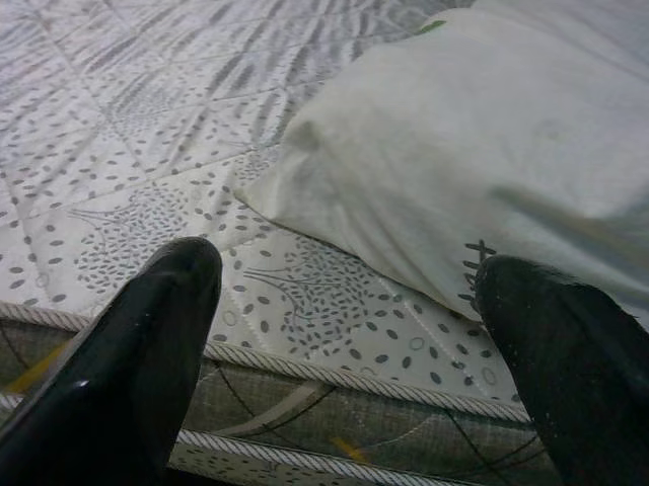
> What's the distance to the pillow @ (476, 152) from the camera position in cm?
22.9
